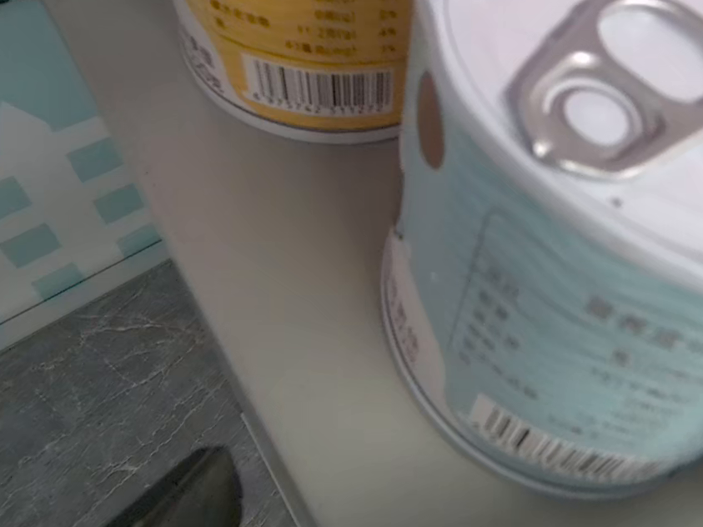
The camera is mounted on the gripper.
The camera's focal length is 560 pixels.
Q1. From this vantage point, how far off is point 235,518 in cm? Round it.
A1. Approx. 12 cm.

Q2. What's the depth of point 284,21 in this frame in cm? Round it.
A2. Approx. 10 cm.

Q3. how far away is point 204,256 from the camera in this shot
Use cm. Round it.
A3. Approx. 12 cm.

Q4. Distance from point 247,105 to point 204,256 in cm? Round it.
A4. Approx. 3 cm.

